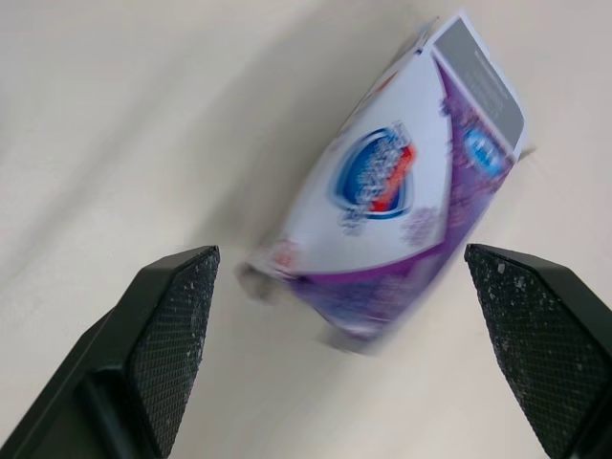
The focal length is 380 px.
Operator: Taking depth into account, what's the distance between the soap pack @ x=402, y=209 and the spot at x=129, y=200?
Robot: approximately 3.5 inches
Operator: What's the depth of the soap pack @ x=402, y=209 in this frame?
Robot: approximately 4.7 inches
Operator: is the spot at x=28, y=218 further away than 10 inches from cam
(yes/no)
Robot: no
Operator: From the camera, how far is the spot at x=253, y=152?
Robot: approximately 5.3 inches
